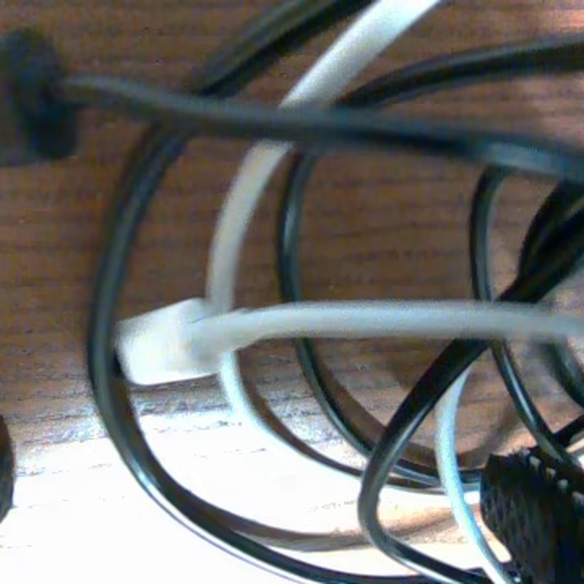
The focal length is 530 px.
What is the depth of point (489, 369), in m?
0.110
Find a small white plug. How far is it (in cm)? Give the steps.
Pixel: (158, 357)
Edges: (159, 308), (174, 380)
Span in the image = sqrt((174 - 159)^2 + (380 - 308)^2) = 74 px
True span: about 1.3 cm
Depth = focal length * true span / span in the image = 530 * 1.3 / 74 = 9.3 cm
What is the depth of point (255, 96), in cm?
8.8
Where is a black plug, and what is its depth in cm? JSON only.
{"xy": [4, 80], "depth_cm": 8.0}
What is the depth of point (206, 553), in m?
0.110
